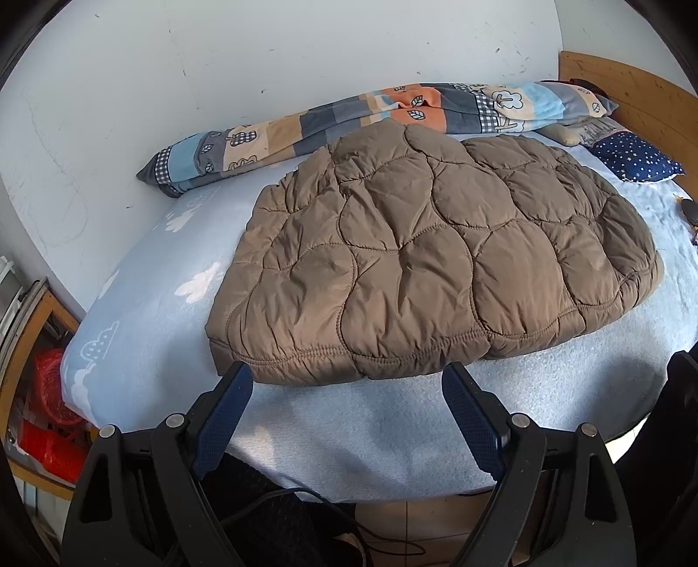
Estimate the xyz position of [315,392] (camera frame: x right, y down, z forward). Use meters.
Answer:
(-0.028, 0.085, 0.218)

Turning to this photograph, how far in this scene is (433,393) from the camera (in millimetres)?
195

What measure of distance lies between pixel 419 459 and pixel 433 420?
0.107ft

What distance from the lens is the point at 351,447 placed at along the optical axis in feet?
0.584

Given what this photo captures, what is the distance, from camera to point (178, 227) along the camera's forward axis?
1.837 ft

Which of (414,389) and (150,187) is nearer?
(414,389)

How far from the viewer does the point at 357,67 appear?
85.4cm

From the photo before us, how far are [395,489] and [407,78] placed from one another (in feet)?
4.318

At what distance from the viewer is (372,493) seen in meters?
0.149

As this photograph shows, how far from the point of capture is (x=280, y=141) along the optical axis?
2.252 feet

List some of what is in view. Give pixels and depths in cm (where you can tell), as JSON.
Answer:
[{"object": "bed", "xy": [349, 431], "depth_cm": 18.8}, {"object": "patchwork blanket", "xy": [392, 114]}, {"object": "quilted brown jacket", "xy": [428, 261]}]

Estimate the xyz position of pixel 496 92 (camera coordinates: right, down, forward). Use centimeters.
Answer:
(44.4, -60.1, 55.1)

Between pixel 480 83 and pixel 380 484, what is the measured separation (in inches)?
56.30

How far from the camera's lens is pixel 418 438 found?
0.173 meters

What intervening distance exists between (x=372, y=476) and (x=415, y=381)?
0.083 meters

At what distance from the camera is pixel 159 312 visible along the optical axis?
0.338 meters

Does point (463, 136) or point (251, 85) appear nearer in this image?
point (463, 136)

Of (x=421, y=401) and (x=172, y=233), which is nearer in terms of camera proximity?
(x=421, y=401)
